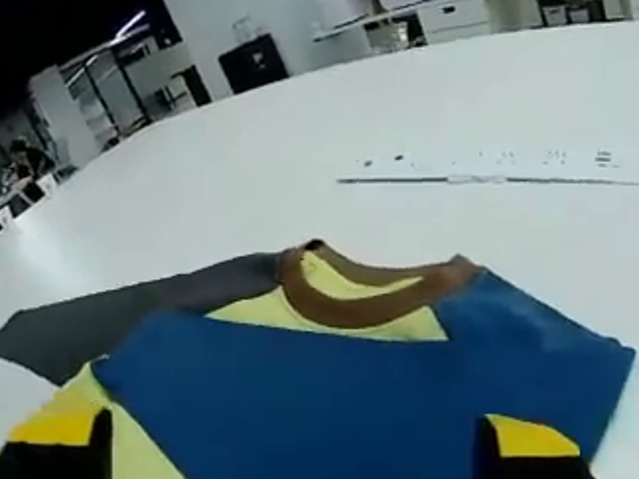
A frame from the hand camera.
The direct distance between the brown collar @ (354, 282) and the chest @ (363, 410) works out to 10 cm.
Ranking the brown collar @ (354, 282) and the chest @ (363, 410) by depth, the farther comes out as the brown collar.
The white power strip @ (501, 166) is at a depth of 33 cm.
The camera sees the surface at (217, 148) at a depth of 76 cm.
Relative to the camera, the surface at (332, 397) sits at a depth of 20 cm.
